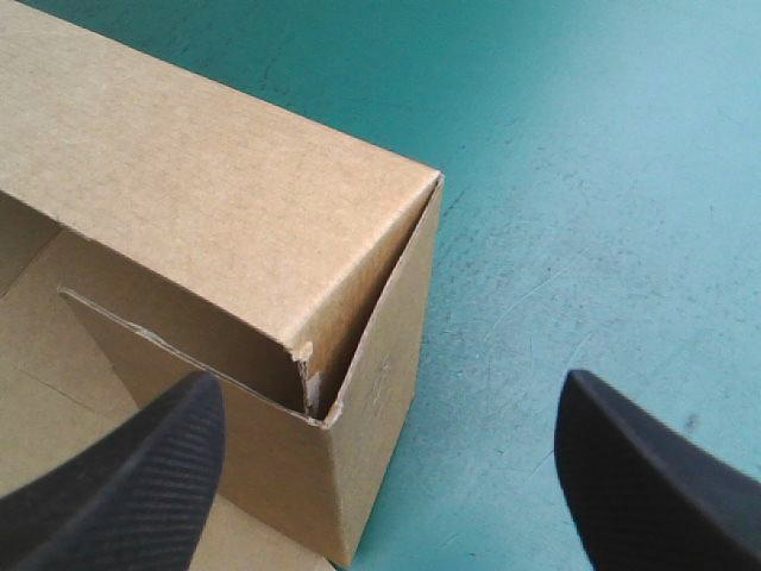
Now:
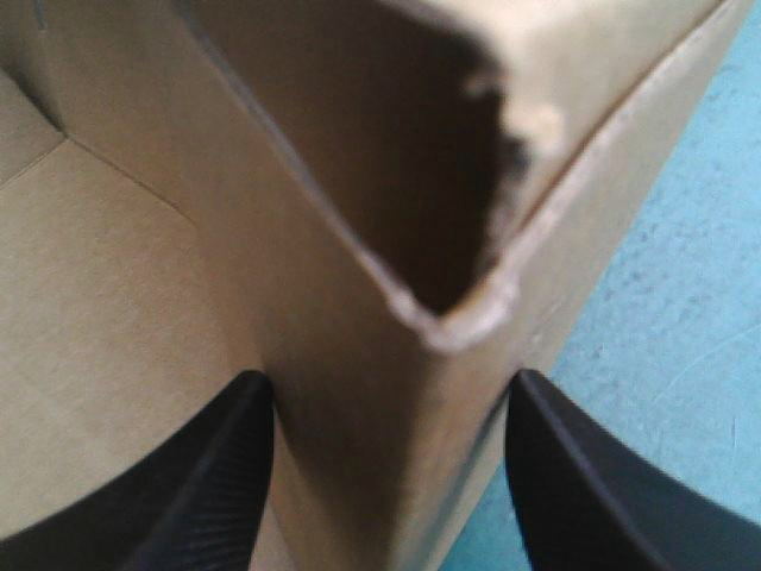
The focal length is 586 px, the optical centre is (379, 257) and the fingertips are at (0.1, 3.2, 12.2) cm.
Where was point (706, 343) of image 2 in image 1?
[513, 299]
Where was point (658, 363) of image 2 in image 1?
[485, 316]
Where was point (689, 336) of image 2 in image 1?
[502, 296]
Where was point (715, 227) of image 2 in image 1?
[513, 227]
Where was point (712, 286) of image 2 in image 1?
[514, 264]
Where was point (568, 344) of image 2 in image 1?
[430, 313]
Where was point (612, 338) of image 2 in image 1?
[456, 305]
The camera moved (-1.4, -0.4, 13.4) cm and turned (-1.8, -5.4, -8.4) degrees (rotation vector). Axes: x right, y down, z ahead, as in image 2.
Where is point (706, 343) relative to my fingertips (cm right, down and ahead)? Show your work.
In image 1: (513, 299)
Lens distortion: small
Without the rotation = (513, 299) rotated by (1.8, 5.4, 8.4) degrees = (566, 305)
Parallax in x = 566 - 706 = -140 px
Pixels from centre = 566 - 379 = 187 px
Depth = (focal length * move right - pixels from centre * move ahead) / parallax = (586 * (-1.4) - 187 * 13.4) / (-140) = (-820.4 - 2505.8) / (-140) = -3326.2 / (-140) = 23.8 cm
Right of the camera ≈ 13.1 cm
Down from the camera ≈ 3.4 cm
Offset = (right, down, depth) - fingertips = (13.1, 3.4, 23.8) - (0.1, 3.2, 12.2) = (13.0, 0.2, 11.6) cm
Between the fingers? no
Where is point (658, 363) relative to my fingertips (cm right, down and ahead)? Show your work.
In image 1: (485, 316)
Lens distortion: small
Without the rotation = (485, 316) rotated by (1.8, 5.4, 8.4) degrees = (534, 318)
Parallax in x = 534 - 658 = -124 px
Pixels from centre = 534 - 379 = 155 px
Depth = (focal length * move right - pixels from centre * move ahead) / parallax = (586 * (-1.4) - 155 * 13.4) / (-124) = (-820.4 - 2077) / (-124) = -2897.4 / (-124) = 23.4 cm
Right of the camera = (x - centre x) * depth / focal length = (658 - 379) * 23.4 / 586 = 11.1 cm
Down from the camera = (y - centre y) * depth / focal length = (363 - 257) * 23.4 / 586 = 4.2 cm
Offset = (right, down, depth) - fingertips = (11.1, 4.2, 23.4) - (0.1, 3.2, 12.2) = (11.0, 1.0, 11.2) cm
Between the fingers? no
